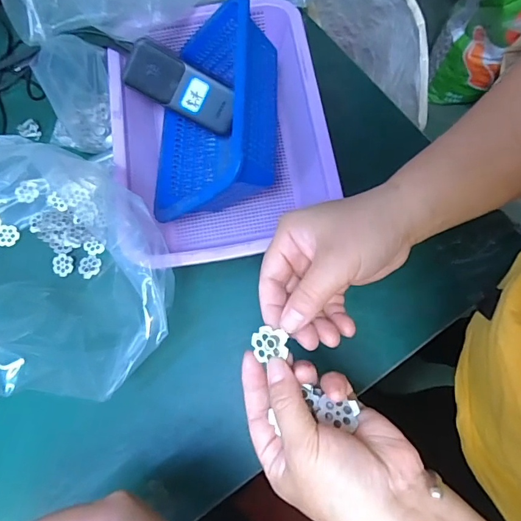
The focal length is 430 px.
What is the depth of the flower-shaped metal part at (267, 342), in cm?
27.1
